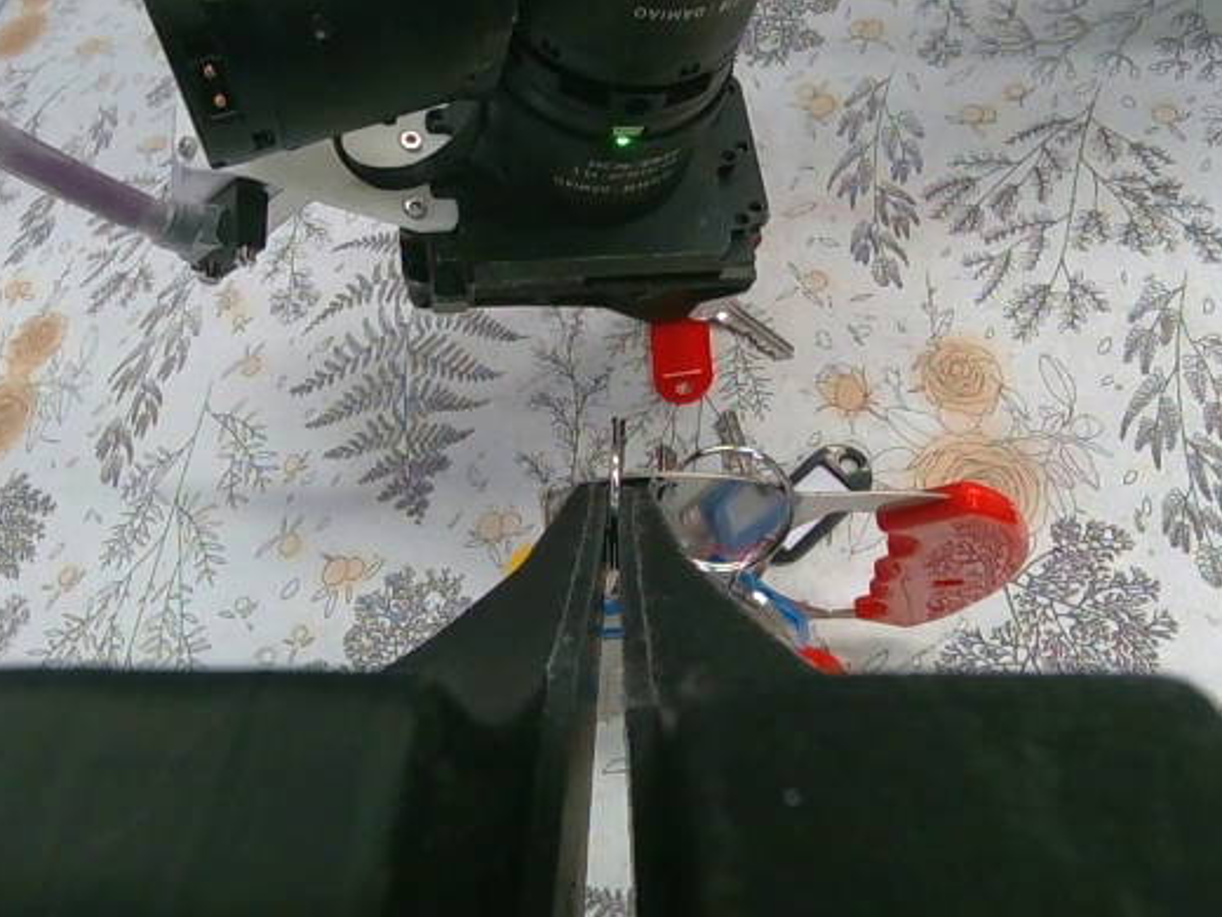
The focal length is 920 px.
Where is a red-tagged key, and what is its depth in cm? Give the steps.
Position in the image: (680, 344)
Opposite edges: (679, 323), (686, 403)
Apparent size = √((686 - 679)² + (403 - 323)²) = 80 px
True size ≈ 2.8 cm
Distance = focal length × true size / apparent size = 920 × 2.8 / 80 = 32.2 cm
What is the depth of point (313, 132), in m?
0.152
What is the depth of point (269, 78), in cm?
13.7
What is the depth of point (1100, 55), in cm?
36.3
